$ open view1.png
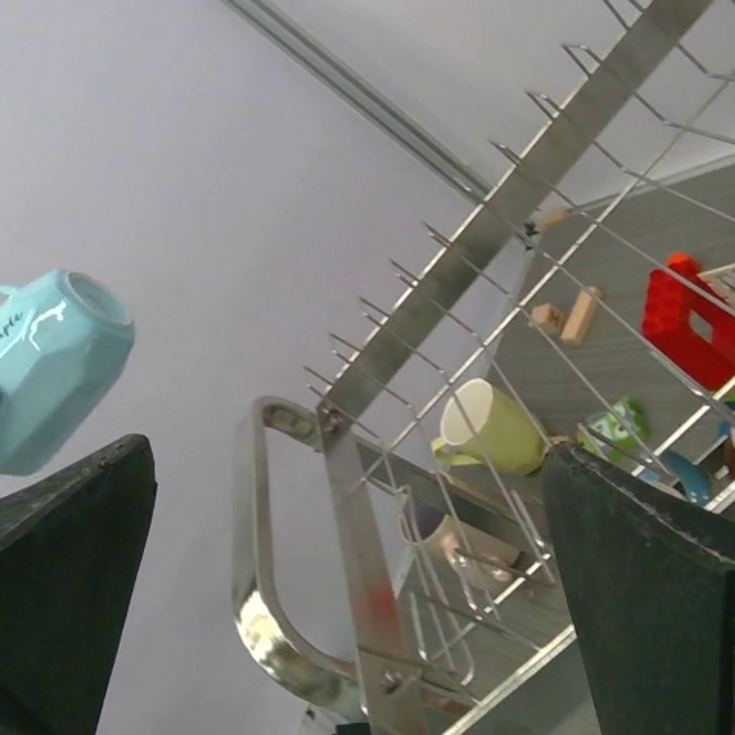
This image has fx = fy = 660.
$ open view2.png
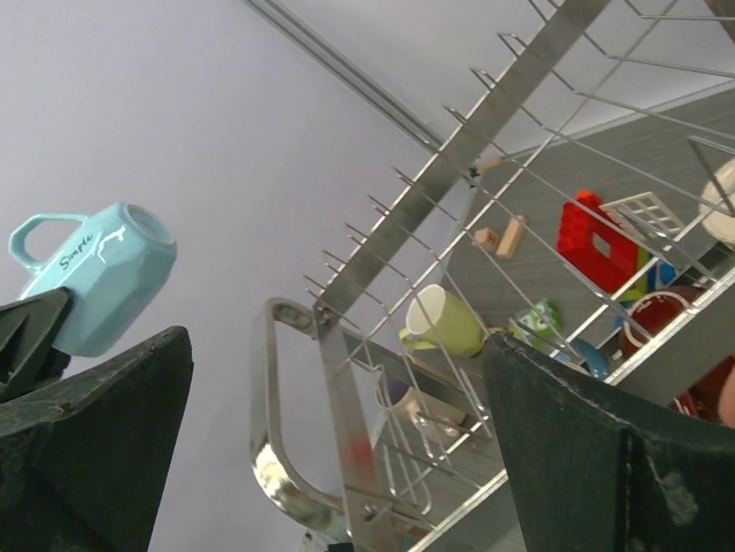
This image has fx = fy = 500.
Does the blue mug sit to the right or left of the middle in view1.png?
Left
